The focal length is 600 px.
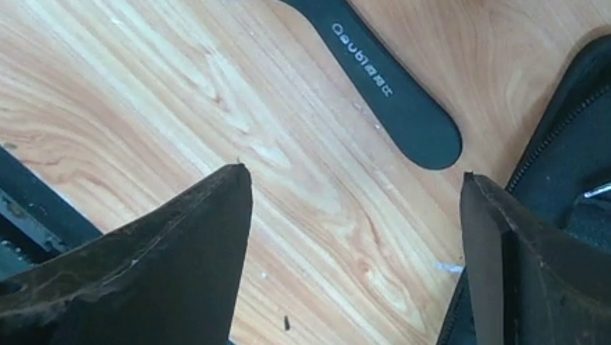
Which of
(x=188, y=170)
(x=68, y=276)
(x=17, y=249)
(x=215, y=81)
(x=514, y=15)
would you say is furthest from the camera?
(x=17, y=249)

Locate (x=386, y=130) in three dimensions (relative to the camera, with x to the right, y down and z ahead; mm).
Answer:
(28, -15, 204)

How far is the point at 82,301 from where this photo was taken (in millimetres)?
74

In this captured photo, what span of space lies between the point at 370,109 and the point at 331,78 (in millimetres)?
17

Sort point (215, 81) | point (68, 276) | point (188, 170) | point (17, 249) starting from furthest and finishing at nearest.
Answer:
point (17, 249) → point (188, 170) → point (215, 81) → point (68, 276)

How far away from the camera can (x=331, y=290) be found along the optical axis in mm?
250

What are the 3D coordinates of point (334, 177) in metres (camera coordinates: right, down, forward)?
(0.011, 0.001, 0.220)

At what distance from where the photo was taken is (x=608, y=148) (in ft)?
0.601

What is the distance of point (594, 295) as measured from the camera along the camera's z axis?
7.0 centimetres

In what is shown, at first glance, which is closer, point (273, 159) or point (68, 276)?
point (68, 276)

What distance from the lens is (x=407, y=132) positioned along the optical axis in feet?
0.666

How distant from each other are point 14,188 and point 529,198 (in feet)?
0.673

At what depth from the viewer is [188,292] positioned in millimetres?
108

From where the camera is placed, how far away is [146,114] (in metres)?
0.219

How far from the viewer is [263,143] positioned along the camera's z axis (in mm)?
218

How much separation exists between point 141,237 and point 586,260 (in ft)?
0.228

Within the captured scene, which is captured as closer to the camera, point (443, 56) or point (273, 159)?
point (443, 56)

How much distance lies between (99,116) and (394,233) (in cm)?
11.6

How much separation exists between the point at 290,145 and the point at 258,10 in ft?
0.165

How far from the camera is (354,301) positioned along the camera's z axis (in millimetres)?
251

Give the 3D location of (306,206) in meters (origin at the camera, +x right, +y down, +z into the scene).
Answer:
(0.001, 0.012, 0.230)

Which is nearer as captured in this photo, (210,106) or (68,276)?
(68,276)

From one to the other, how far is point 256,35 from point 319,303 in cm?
11.8
